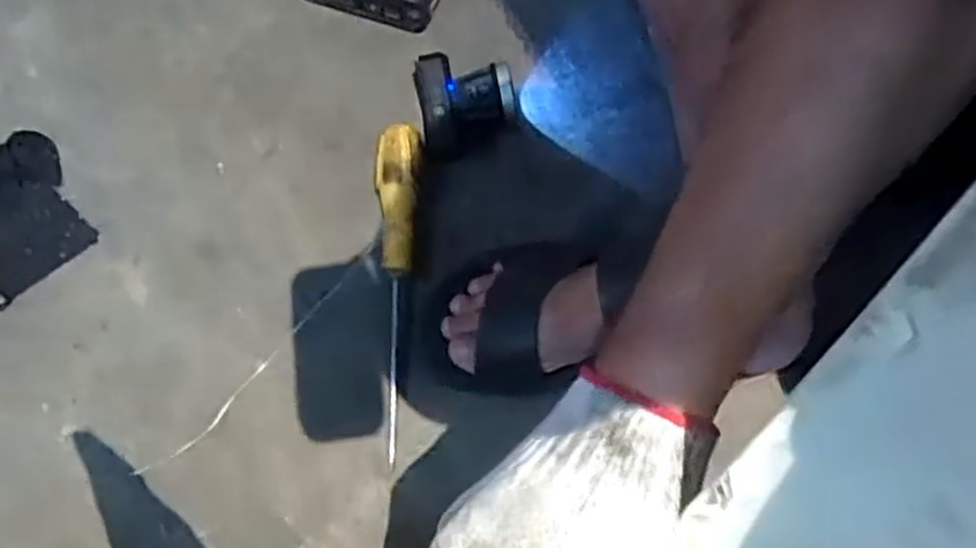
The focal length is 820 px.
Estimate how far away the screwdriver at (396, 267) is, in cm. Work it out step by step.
Edges: (392, 124), (392, 470)
Actual size parallel to the image plane ≈ 24.3 cm
Size in pixels = 470 - 124 = 346 px
Depth = focal length × actual size / size in pixels = 820 × 24.3 / 346 = 57.6 cm
